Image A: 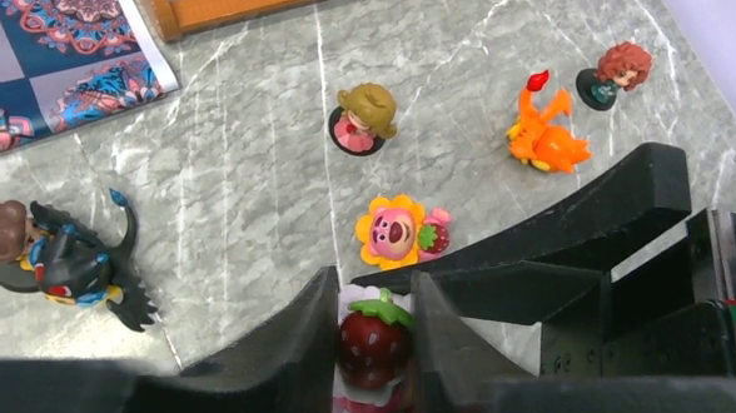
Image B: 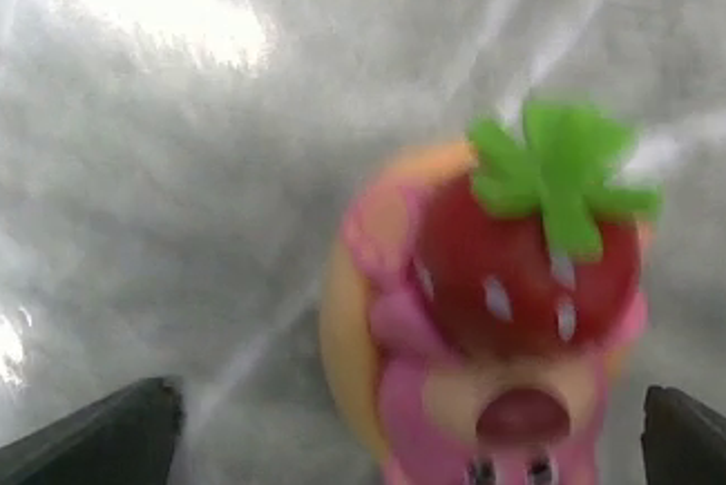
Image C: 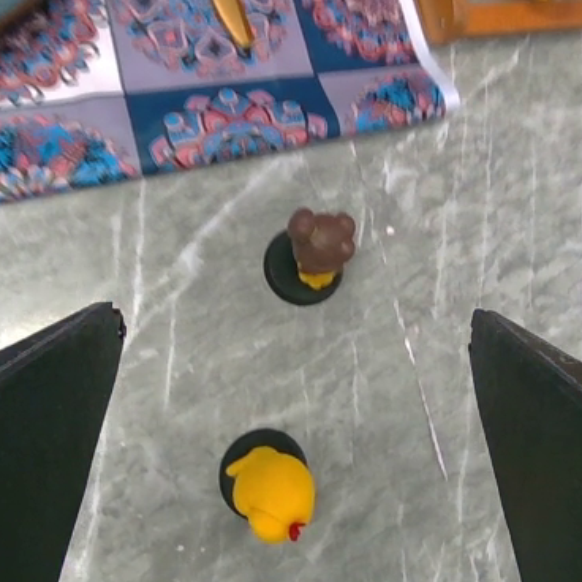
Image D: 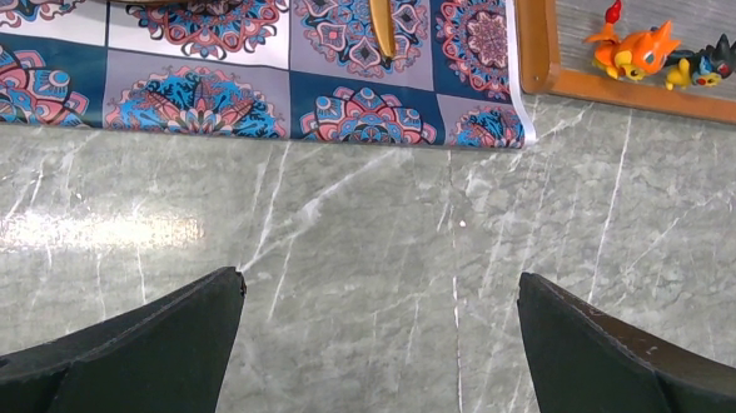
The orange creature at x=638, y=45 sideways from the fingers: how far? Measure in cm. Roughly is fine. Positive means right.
19
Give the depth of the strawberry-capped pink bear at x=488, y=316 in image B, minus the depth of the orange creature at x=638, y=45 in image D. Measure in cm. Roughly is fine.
-28
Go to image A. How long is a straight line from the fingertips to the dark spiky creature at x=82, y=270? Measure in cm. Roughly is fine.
19
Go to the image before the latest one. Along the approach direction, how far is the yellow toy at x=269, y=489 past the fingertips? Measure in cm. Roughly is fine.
1
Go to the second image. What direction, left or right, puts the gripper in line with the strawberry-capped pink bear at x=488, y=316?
right
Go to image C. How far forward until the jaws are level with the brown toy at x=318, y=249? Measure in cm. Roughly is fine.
11
